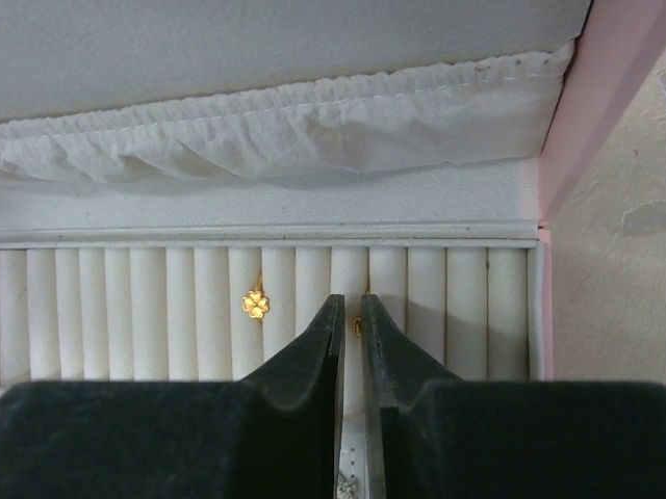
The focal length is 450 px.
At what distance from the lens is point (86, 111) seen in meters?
0.121

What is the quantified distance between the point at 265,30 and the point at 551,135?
71 mm

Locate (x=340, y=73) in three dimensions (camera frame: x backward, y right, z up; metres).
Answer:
(-0.094, 0.002, 0.037)

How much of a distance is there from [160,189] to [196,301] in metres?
0.044

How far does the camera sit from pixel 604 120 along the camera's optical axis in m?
0.070

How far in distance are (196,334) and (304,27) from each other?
12.8cm

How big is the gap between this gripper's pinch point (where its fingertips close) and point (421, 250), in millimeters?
29

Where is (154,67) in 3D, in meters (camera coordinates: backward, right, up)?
(-0.099, -0.038, 0.039)

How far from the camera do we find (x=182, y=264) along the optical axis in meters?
0.177

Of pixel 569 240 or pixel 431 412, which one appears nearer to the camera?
pixel 431 412

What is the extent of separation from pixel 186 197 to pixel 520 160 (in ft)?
0.365

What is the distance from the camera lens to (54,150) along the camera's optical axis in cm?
12.9

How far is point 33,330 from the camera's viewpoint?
0.198 meters

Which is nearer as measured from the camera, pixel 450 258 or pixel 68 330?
pixel 450 258

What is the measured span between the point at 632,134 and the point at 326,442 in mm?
189

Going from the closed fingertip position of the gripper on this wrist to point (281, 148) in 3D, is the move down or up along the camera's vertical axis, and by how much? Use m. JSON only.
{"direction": "up", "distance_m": 0.043}

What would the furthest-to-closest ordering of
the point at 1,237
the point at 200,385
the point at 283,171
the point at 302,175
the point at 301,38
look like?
the point at 1,237 → the point at 302,175 → the point at 283,171 → the point at 301,38 → the point at 200,385

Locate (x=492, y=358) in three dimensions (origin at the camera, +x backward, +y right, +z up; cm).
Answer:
(-14.3, 5.2, -3.5)

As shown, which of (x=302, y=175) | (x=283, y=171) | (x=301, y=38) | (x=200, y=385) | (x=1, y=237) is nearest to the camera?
(x=200, y=385)

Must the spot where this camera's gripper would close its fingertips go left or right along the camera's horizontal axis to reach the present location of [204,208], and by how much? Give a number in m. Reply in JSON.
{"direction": "left", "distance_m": 0.051}

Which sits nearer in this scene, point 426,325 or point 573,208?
point 426,325

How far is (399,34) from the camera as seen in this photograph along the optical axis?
0.269ft

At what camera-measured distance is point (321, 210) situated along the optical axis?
0.480 feet

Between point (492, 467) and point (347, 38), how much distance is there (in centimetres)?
7.7

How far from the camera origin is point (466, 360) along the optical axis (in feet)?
0.479

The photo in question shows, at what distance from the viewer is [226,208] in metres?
0.157

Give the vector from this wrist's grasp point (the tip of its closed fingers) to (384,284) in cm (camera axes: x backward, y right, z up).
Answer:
(-0.5, 1.1, 0.6)
